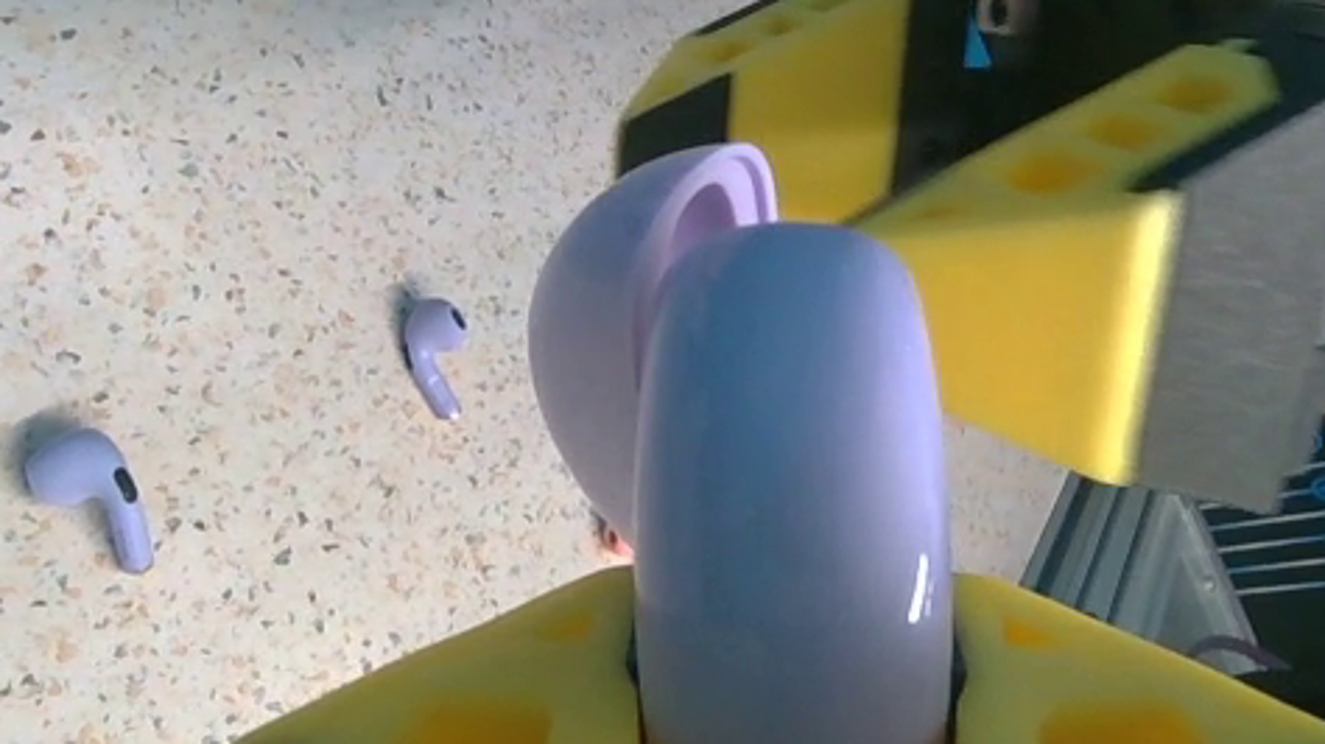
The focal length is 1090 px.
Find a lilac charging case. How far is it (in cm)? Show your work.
Pixel: (781, 605)
Edges: (635, 547), (942, 470)
Size in the image = sqrt((942 - 635)^2 + (547 - 470)^2) = 317 px
Physical size: about 1.9 cm
Depth = focal length * physical size / size in the image = 1090 * 1.9 / 317 = 6.5 cm
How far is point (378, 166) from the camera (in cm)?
30.4
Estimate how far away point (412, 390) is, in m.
0.294
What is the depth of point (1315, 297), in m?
0.132
